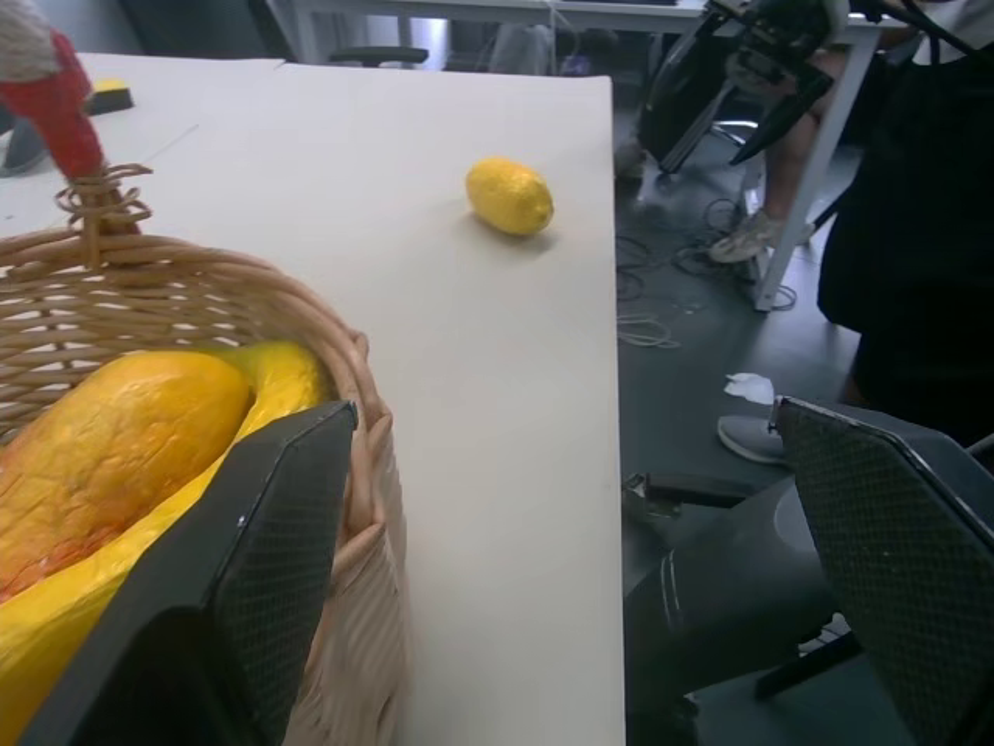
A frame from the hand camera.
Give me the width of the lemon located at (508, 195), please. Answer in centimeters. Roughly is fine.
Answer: 4 centimeters
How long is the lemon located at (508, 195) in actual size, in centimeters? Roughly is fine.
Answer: 7 centimeters
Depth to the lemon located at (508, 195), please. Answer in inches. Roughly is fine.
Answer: 16 inches
